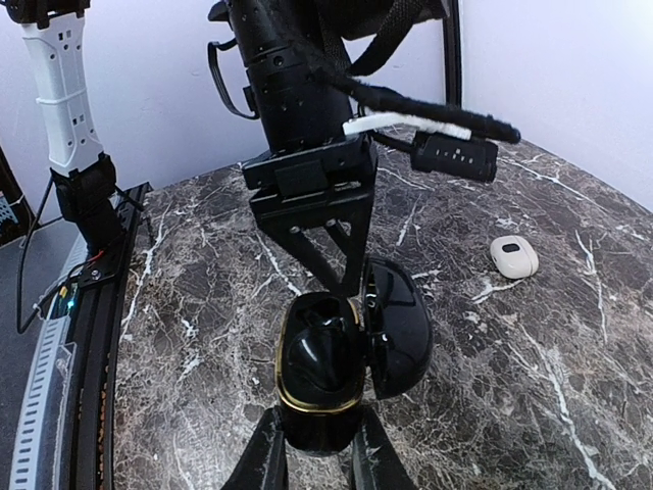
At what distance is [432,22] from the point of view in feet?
2.151

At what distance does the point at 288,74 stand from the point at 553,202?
0.404 metres

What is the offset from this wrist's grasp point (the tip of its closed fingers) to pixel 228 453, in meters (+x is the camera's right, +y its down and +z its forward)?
(-0.065, 0.099, 0.125)

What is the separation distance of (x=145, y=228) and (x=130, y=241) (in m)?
0.036

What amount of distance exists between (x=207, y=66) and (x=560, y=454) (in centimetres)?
72.7

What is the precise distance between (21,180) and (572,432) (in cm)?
91.2

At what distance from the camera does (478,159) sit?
0.184 m

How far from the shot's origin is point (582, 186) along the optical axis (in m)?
0.418

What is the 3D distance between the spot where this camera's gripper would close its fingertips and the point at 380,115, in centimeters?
15.5

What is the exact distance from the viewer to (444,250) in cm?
35.9

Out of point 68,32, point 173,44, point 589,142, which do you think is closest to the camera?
point 68,32

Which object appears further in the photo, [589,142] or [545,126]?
[545,126]

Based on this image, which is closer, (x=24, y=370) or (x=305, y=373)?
(x=305, y=373)

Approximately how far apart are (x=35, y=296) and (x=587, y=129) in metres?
0.918

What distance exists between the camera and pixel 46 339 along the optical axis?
32.6 cm

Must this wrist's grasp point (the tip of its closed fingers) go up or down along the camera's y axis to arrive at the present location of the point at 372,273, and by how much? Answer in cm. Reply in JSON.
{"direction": "up", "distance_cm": 4.4}

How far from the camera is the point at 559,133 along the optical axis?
19.97 inches

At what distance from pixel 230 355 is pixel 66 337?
21.8cm

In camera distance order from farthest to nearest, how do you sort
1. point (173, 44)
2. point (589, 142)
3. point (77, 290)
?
point (173, 44)
point (589, 142)
point (77, 290)

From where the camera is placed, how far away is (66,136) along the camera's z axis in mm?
327

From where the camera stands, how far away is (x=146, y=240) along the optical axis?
1.552 feet

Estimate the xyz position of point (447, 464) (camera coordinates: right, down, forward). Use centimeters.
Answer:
(8.7, 14.5, 19.0)

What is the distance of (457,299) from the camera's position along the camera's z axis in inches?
11.95

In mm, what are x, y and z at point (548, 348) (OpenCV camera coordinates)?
(194, 86, 241)

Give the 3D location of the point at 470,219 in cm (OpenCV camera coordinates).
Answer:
(18.6, -3.2, 39.5)

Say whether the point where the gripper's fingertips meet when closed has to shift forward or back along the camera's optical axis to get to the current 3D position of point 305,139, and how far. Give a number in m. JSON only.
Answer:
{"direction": "forward", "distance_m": 0.097}

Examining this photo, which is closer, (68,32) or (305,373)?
(305,373)
